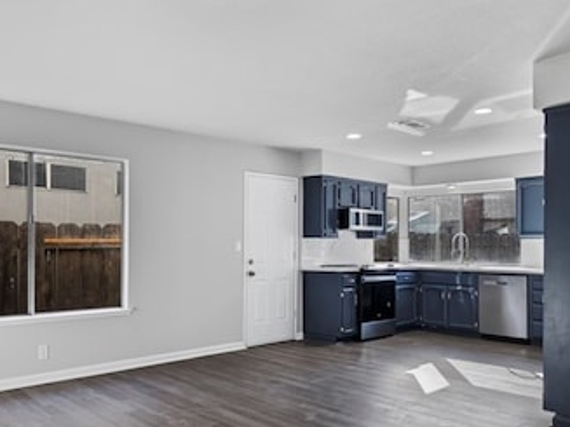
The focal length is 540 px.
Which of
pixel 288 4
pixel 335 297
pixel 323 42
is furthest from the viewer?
pixel 335 297

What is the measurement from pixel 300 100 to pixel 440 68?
1.22 m

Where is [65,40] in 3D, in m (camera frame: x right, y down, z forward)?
(-1.37, -1.06, 3.36)

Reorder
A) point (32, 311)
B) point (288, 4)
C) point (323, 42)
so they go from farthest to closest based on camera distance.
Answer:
point (32, 311)
point (323, 42)
point (288, 4)

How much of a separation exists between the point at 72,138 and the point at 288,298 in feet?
11.3

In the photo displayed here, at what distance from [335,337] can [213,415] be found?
332 cm

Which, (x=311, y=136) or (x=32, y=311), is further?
(x=311, y=136)

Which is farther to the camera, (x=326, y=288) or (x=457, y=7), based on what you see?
(x=326, y=288)

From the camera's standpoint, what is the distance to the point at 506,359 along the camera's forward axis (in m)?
5.90

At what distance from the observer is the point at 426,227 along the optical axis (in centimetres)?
891

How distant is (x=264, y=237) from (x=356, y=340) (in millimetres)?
1792

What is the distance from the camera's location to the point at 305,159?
7.39m

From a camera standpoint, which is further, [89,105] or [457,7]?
[89,105]

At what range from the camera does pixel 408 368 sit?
17.7 ft

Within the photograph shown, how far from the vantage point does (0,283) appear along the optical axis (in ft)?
15.6

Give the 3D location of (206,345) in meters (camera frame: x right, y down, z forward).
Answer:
(-0.90, 1.52, 5.95)

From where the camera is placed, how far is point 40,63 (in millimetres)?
3721

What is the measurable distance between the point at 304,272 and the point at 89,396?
3.64 meters

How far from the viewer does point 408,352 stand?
6222 millimetres

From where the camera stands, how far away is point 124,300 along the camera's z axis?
5.24 m

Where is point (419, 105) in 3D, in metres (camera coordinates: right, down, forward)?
(1.18, -0.94, 5.08)

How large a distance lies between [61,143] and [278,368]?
3003mm

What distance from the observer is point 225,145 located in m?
6.38
